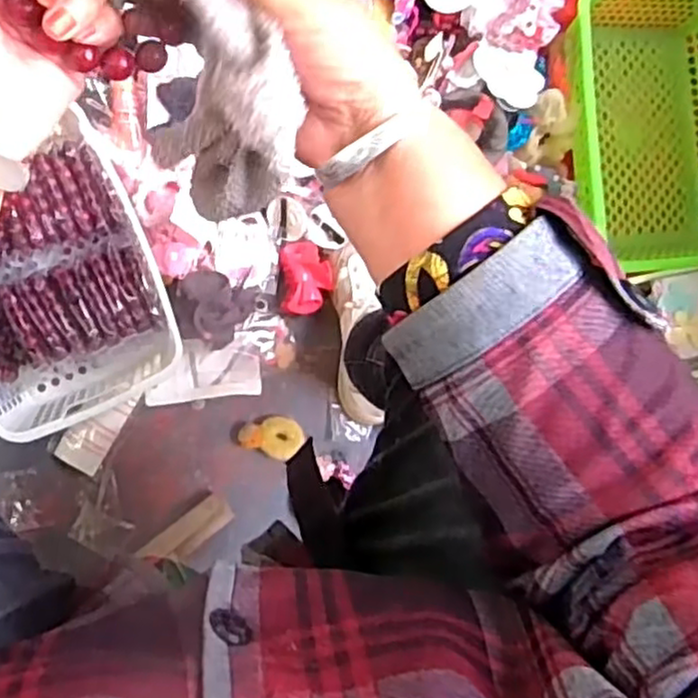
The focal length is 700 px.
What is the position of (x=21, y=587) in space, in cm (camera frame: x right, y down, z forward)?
(-18.8, 13.4, 40.4)

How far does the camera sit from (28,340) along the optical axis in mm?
660

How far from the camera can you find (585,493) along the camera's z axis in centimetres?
29.9

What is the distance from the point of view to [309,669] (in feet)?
0.881

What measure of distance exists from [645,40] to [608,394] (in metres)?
0.797

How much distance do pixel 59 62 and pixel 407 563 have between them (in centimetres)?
31.7

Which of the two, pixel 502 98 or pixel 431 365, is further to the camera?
pixel 502 98

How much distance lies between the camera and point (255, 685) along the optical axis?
259 millimetres

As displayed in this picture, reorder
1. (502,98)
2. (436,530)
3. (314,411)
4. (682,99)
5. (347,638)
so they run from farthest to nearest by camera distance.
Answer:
(682,99)
(314,411)
(502,98)
(436,530)
(347,638)

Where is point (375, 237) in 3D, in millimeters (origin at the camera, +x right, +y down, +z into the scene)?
(11, -50, 304)

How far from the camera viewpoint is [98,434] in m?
0.734

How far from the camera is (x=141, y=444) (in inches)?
30.25

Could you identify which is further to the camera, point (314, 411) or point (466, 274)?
point (314, 411)

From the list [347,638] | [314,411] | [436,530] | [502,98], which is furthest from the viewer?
[314,411]

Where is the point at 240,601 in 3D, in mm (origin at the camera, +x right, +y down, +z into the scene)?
(-47, 103, 307)

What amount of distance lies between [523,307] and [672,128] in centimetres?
78.6

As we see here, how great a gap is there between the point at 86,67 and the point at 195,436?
0.555 meters

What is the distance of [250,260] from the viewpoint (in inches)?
29.63

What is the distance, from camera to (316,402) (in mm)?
827

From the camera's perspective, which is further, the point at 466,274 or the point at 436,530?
the point at 436,530

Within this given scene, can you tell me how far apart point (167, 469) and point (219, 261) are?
23.8cm

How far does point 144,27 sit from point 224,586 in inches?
9.55

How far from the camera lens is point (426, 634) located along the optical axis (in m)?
0.276
